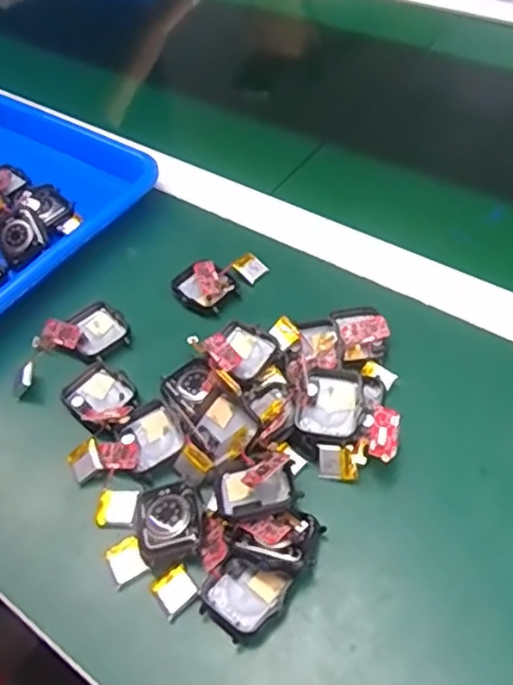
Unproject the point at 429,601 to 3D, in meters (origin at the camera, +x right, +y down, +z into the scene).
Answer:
(0.088, 0.129, 0.349)

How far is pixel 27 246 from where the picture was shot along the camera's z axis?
0.501 m

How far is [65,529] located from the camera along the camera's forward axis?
0.389m

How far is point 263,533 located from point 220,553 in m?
0.026

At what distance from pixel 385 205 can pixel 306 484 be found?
26.0cm

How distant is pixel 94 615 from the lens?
0.359 meters

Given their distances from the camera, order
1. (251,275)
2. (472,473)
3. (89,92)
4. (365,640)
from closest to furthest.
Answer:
(365,640) → (472,473) → (251,275) → (89,92)

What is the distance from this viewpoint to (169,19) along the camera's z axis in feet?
4.199

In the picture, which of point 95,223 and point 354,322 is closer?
point 354,322

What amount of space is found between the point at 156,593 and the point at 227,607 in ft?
0.126

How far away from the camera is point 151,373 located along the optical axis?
17.48 inches

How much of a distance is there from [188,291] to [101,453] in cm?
13.5

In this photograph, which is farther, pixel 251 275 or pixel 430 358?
pixel 251 275

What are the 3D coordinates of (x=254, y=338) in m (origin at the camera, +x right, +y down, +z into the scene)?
(-0.001, -0.004, 0.437)

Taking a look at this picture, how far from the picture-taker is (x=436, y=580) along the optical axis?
0.355m

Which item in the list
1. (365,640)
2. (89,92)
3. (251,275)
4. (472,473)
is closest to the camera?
(365,640)

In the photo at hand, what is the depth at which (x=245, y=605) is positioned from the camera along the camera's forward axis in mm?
352

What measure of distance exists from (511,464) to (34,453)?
28.8cm

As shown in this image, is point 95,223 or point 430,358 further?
point 95,223

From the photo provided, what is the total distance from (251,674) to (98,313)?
0.826 feet

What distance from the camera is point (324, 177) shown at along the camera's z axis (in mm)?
560

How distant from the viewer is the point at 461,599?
348mm

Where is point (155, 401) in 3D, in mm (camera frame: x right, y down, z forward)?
(-63, 35, 422)
